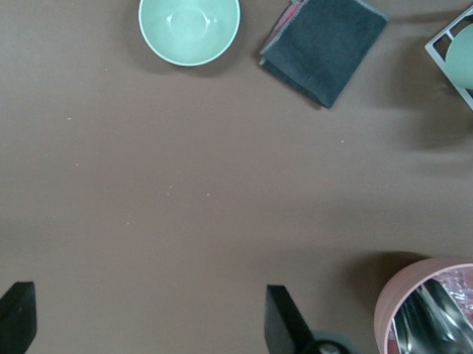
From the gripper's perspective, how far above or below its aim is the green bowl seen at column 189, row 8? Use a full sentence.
The up/down move of the end effector in its own frame that lines it up with the green bowl is 204 millimetres up.

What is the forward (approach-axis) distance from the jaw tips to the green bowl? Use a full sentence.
The axial distance from the jaws to the green bowl is 365 millimetres.

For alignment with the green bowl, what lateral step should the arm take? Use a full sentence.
I need to move sideways to line up with the green bowl, and the move is 27 millimetres to the right.

